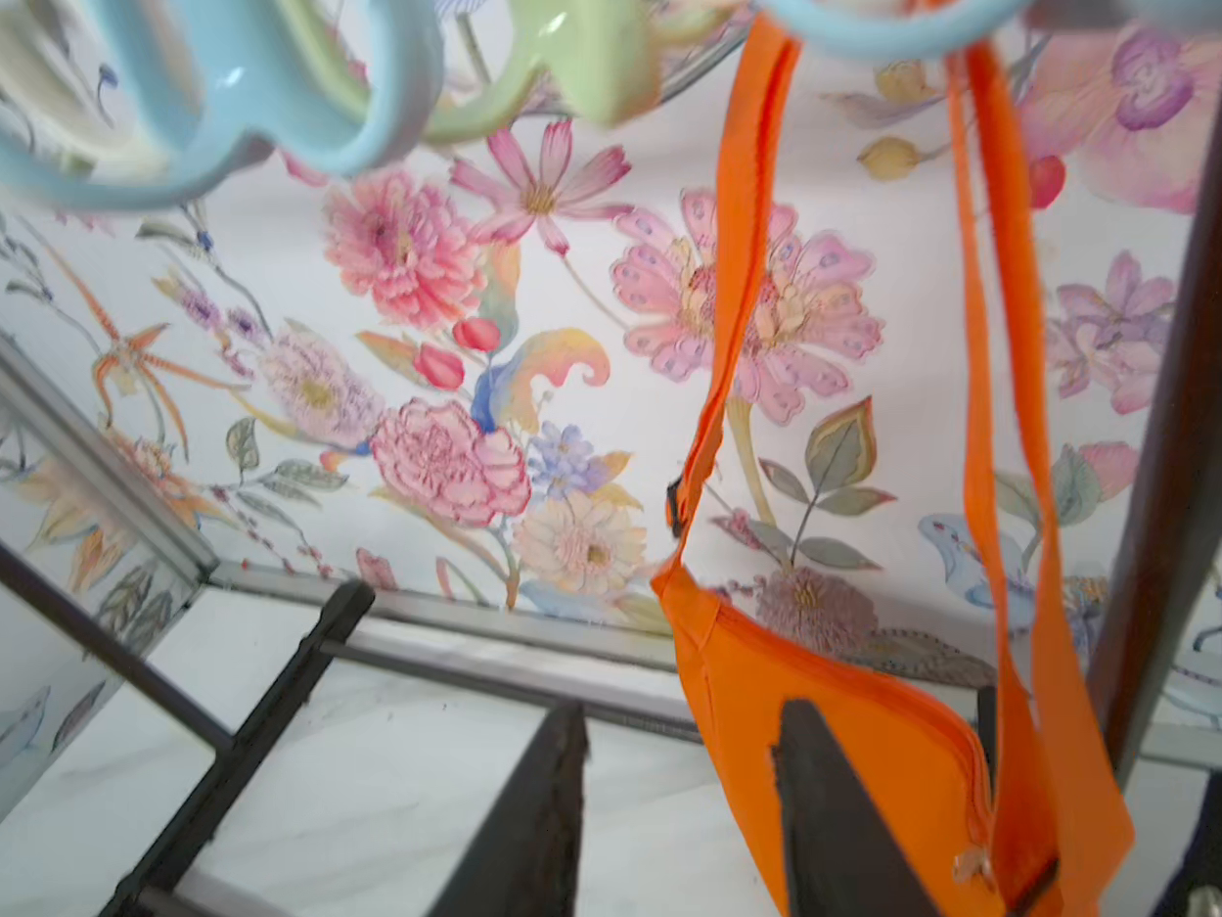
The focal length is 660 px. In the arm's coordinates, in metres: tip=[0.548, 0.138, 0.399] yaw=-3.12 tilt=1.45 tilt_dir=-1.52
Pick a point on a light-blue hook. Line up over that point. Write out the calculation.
Light-blue hook: pixel (266, 108)
Where the gripper would land: below the image
Error right in the image: about -0.047 m
Error up in the image: about 0.053 m
Image right, in the arm's axes = (cos(yaw), sin(yaw)) = (cos(-3.12), sin(-3.12)) = (-1.000, -0.022)
Image up, in the arm's axes = (-sin(yaw), cos(yaw)) = (0.022, -1.000)
Move = error right * image right + error up * image up = -0.047 * (-1.000, -0.022) + 0.053 * (0.022, -1.000) = (0.048, -0.052) m
Goal = tip + move = (0.548, 0.138) + (0.048, -0.052) = (0.596, 0.086) m
Length of the move = sqrt(0.048^2 + (-0.052)^2) = 0.071 m
Already lined up (within 0.02 m)? 0.071 >= 0.02, so no
